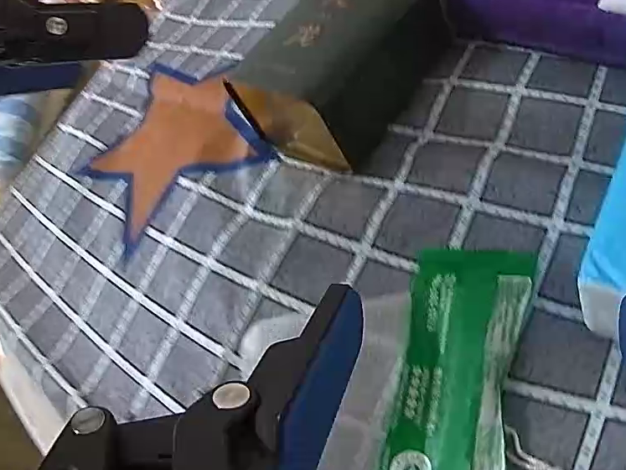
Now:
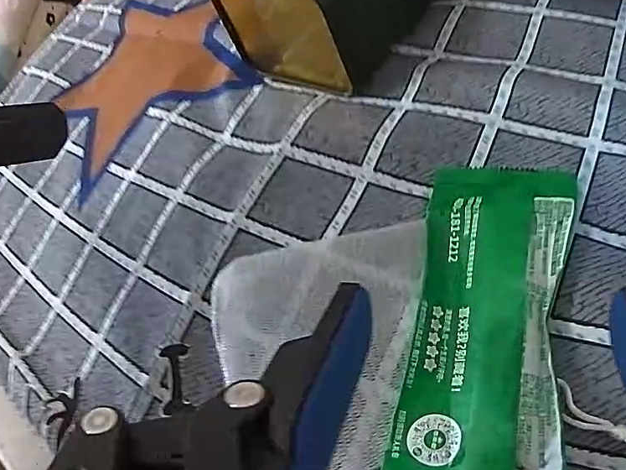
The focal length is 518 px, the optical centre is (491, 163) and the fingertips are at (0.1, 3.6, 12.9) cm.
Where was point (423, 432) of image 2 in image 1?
[403, 464]
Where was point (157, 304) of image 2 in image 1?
[197, 355]
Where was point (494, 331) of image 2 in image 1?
[459, 388]
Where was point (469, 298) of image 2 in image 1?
[441, 361]
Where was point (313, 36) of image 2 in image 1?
[315, 124]
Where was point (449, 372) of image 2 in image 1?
[424, 418]
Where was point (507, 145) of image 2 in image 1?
[481, 226]
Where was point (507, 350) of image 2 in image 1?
[469, 403]
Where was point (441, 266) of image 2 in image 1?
[421, 334]
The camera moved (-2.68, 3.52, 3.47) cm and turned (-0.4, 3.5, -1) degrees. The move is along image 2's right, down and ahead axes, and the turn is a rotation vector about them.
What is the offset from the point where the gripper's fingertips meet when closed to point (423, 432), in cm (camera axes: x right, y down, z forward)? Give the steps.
Match in image 1: (403, 464)
Lens distortion: too large to triangulate
Depth by eye ≈ 14.0 cm
Right of the camera ≈ -2.1 cm
Down from the camera ≈ 8.1 cm
Offset = (right, down, depth) - fingertips = (-2.1, 8.1, 14.0) - (0.1, 3.6, 12.9) = (-2.2, 4.5, 1.1) cm
Is that point where the fingertips would close? no
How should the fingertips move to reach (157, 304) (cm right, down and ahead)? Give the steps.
Match in image 1: (197, 355)
Lens distortion: too large to triangulate
Depth by eye ≈ 17.8 cm
Right of the camera ≈ -14.0 cm
Down from the camera ≈ 5.9 cm
Offset = (right, down, depth) - fingertips = (-14.0, 5.9, 17.8) - (0.1, 3.6, 12.9) = (-14.1, 2.3, 4.9) cm
Is that point where the fingertips would close? no
